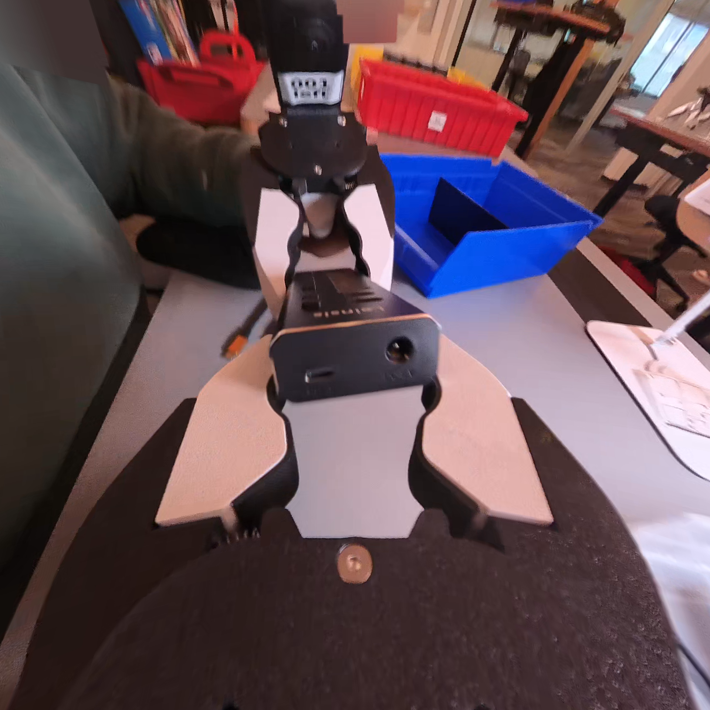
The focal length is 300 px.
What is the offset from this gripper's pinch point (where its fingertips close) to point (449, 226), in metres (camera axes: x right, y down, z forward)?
(0.160, -0.208, 0.355)

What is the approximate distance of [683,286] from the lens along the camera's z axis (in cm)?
241.0

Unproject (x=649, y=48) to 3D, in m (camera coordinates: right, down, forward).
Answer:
(3.989, -4.144, 4.034)

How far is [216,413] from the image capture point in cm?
8.4

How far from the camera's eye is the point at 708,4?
3680mm

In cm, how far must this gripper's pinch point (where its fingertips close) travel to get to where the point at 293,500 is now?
14.3

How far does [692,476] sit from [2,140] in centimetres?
62.8

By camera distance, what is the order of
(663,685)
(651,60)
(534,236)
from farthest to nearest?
1. (651,60)
2. (534,236)
3. (663,685)

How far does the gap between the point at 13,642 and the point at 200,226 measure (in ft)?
1.25

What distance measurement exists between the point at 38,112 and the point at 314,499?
343 millimetres

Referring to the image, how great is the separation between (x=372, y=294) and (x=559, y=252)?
1.570ft

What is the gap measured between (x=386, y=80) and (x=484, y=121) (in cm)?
27.2

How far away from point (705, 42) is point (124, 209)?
225.32 inches

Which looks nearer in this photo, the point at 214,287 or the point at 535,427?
the point at 535,427

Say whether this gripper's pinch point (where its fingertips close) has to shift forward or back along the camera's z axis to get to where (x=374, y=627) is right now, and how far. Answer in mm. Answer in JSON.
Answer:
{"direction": "back", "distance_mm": 101}

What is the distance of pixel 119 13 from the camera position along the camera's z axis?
0.77m

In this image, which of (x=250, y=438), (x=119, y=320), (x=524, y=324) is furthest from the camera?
(x=524, y=324)

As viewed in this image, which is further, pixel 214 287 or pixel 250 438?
pixel 214 287

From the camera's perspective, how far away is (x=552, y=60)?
2.76 meters

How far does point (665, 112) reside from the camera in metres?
3.49

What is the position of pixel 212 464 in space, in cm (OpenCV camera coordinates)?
(-3.4, 2.6, 7.0)

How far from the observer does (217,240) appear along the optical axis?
1.183 feet

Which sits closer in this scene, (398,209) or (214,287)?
(214,287)

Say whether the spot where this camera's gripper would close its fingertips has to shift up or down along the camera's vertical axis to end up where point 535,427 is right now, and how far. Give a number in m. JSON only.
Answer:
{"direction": "down", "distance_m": 0.028}

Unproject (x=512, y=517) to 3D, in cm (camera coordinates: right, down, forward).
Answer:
(3.2, 3.3, 6.0)

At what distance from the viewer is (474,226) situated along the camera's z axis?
17.96 inches

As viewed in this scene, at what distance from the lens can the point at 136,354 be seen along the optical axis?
0.867 ft
